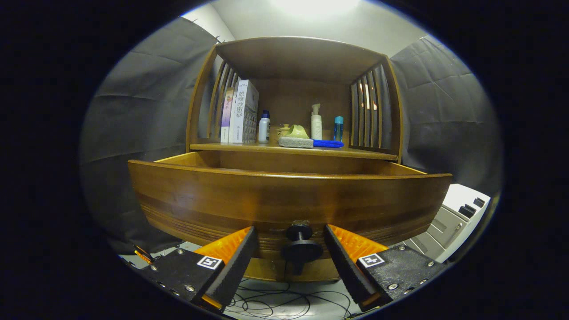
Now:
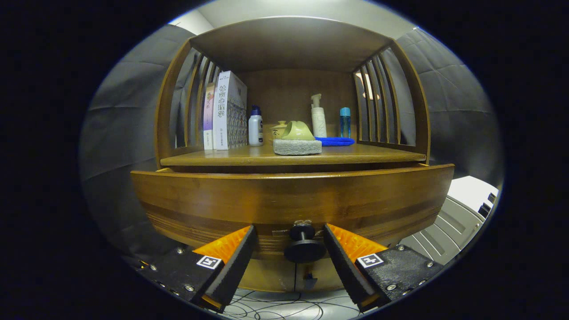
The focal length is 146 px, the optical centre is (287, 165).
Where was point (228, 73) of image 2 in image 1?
[246, 81]
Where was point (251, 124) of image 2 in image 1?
[261, 125]
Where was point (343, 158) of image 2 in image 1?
[327, 152]
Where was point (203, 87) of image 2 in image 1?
[224, 90]
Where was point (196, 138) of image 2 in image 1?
[215, 132]
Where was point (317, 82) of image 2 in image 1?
[319, 92]
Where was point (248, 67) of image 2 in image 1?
[261, 75]
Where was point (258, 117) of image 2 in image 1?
[267, 120]
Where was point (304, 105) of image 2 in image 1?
[305, 112]
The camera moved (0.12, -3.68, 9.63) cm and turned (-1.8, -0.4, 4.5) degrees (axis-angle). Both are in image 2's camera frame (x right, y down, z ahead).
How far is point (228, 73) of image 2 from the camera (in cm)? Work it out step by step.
In image 1: (246, 81)
Lens distortion: too large to triangulate
Depth ≈ 28.7 cm
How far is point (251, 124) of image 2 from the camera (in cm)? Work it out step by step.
In image 1: (261, 125)
Lens distortion: too large to triangulate
Depth ≈ 38.7 cm
